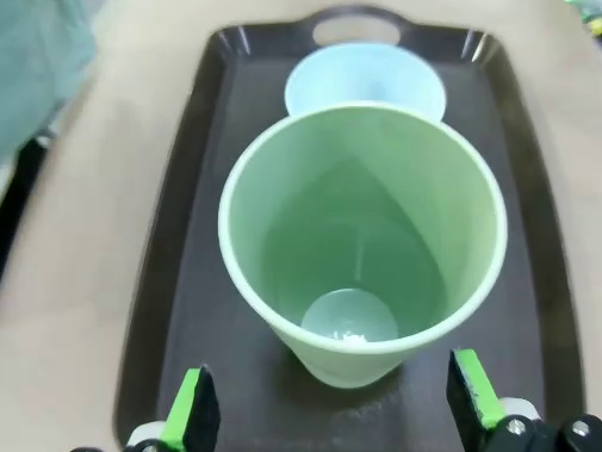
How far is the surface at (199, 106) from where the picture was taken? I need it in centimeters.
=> 34.9 cm
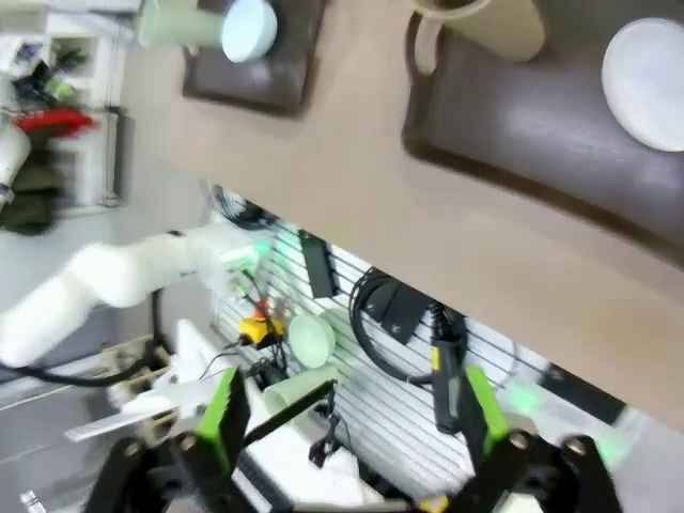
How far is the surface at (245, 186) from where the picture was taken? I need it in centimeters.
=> 77.6 cm
